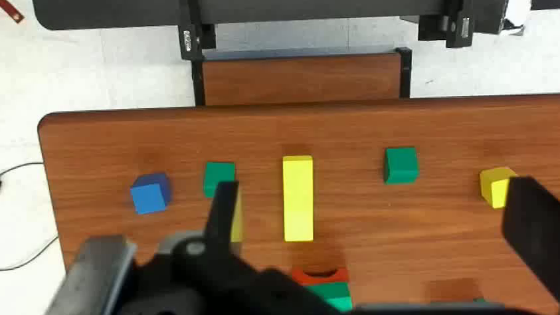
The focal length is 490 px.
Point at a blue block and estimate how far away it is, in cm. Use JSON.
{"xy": [151, 189], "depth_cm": 47.2}
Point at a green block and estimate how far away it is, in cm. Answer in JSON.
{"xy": [400, 156], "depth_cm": 48.6}
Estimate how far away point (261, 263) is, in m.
0.54
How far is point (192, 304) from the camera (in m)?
0.11
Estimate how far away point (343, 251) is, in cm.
53.7
